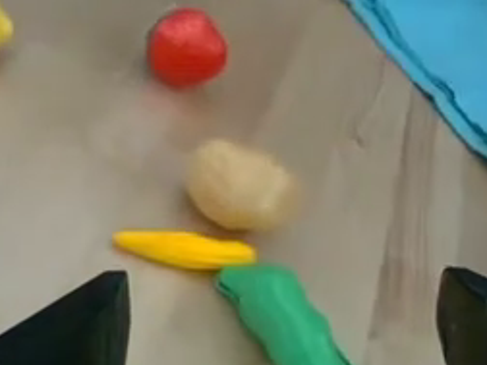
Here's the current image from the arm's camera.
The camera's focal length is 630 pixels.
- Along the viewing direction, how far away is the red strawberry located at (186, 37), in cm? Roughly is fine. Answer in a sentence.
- The z-distance from the camera to the red strawberry located at (186, 37) is 35 cm.
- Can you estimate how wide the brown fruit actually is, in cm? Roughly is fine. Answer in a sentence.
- The span of the brown fruit from edge to edge is 4 cm.
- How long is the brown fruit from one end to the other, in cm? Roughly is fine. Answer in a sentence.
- The longest visible dimension of the brown fruit is 6 cm.
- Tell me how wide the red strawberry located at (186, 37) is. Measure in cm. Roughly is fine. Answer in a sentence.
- The true width of the red strawberry located at (186, 37) is 4 cm.
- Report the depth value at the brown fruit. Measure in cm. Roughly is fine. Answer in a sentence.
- The brown fruit lies at roughly 30 cm from the camera.
